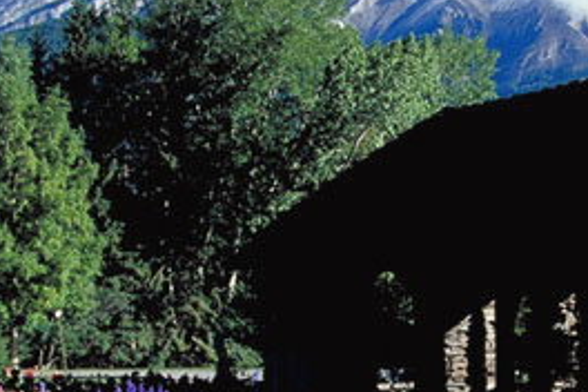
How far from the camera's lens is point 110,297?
33.0m

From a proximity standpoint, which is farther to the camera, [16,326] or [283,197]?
[283,197]

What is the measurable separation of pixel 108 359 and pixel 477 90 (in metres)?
20.1

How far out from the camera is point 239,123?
3655cm

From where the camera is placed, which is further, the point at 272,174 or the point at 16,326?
the point at 272,174

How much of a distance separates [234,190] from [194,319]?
5.32 metres

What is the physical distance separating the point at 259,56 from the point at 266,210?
5473mm

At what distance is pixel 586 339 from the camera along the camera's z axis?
10.5 m

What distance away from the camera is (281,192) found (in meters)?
35.8

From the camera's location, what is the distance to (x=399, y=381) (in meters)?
22.0

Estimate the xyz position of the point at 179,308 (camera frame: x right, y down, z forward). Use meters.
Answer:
(-3.80, 3.79, 33.79)

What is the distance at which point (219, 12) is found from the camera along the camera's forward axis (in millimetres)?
37150

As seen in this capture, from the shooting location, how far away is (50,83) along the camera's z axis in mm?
41954

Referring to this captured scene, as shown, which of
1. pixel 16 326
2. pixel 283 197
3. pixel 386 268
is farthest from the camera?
pixel 283 197

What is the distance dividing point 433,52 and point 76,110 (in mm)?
14246

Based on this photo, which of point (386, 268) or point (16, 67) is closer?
point (386, 268)

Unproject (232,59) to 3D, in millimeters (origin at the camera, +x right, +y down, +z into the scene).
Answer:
(-2140, -4898, 36289)

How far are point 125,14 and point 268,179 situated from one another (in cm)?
1030

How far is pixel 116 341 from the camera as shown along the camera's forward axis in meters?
32.2

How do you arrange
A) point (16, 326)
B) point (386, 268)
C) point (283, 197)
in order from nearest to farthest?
point (386, 268) → point (16, 326) → point (283, 197)

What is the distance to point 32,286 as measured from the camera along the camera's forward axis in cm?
2925

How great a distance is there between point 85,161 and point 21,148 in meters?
3.37

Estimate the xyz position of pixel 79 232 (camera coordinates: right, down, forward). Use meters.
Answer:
(-6.42, 1.13, 30.87)
